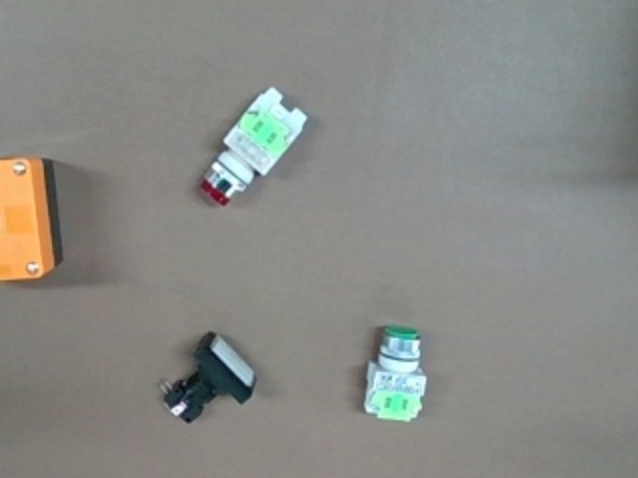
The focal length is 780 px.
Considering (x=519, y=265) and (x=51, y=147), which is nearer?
(x=51, y=147)

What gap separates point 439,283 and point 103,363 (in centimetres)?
25.4

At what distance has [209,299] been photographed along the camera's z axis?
0.56 m

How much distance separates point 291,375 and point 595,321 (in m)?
0.23

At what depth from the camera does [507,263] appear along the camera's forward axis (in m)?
0.58

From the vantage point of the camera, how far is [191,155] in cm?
54.6

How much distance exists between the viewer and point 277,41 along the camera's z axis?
21.42 inches

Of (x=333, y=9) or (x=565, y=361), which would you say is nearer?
(x=333, y=9)

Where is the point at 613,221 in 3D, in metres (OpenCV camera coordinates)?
(0.207, -0.011, 0.586)

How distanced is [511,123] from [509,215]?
6.4 cm

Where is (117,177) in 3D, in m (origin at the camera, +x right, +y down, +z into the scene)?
(-0.144, -0.044, 0.542)

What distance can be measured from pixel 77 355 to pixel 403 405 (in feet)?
0.79

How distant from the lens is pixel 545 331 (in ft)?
1.94

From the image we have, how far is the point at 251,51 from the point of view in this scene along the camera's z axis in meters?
0.54

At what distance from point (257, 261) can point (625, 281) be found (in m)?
0.27

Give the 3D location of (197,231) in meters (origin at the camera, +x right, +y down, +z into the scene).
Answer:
(-0.088, -0.006, 0.553)

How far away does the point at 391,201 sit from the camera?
56.6cm

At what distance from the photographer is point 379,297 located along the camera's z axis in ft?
1.88

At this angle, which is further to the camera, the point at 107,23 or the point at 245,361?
the point at 245,361

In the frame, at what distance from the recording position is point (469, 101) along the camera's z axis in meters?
0.56

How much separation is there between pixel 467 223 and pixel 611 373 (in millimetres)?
159
